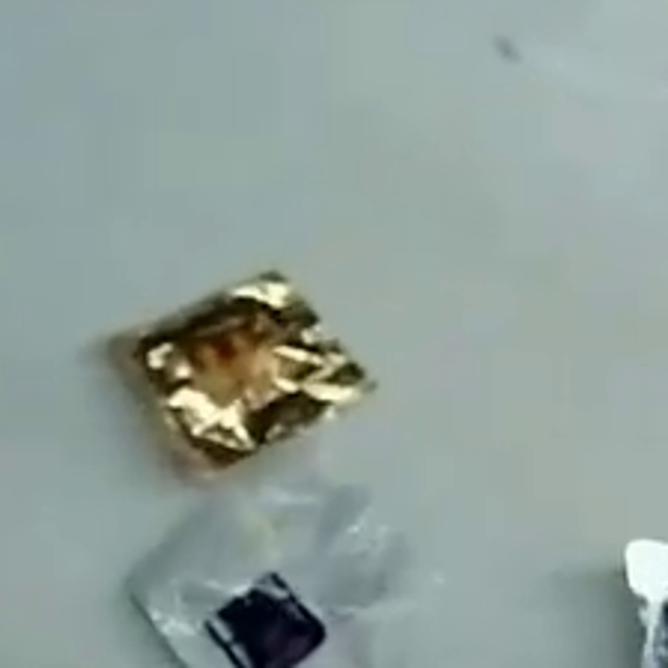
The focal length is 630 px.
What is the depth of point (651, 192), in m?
0.278
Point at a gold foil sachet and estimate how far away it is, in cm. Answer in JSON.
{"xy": [240, 365], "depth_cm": 18.7}
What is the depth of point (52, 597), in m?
0.141
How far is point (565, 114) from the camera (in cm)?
31.6
